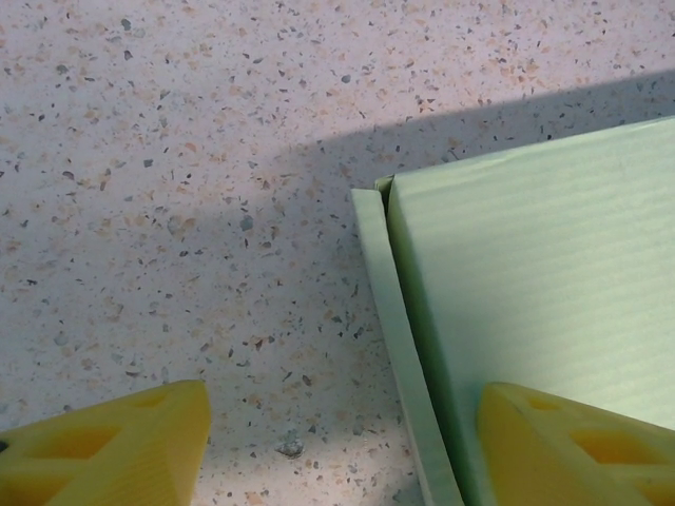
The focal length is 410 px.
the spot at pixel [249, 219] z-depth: 0.136 meters
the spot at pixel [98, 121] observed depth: 0.138 meters
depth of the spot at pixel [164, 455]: 0.073 meters
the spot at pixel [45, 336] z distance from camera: 0.126 meters
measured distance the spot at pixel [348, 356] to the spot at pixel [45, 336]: 0.094 meters
